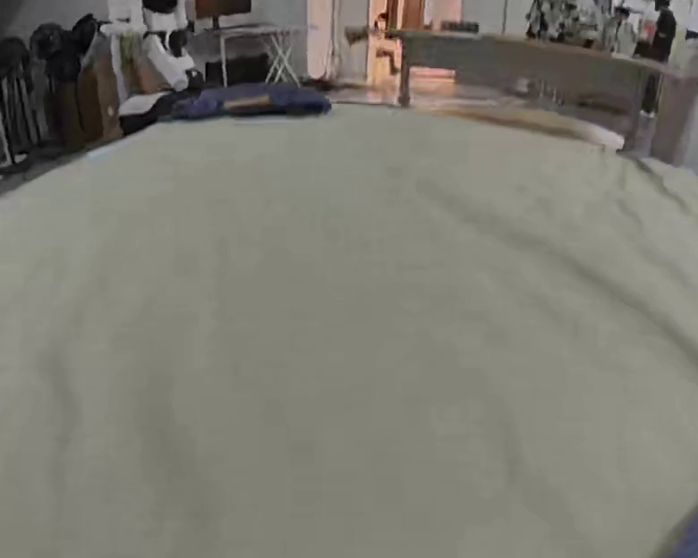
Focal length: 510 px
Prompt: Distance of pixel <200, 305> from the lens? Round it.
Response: 0.32 m

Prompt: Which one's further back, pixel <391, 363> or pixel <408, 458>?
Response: pixel <391, 363>

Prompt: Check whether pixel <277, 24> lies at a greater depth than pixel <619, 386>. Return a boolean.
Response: true

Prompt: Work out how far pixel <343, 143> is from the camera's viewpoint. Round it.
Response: 0.67 m

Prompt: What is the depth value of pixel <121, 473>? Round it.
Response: 0.20 m

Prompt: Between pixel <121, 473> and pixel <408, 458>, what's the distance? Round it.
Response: 0.13 m

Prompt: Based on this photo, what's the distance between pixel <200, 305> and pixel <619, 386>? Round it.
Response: 0.25 m

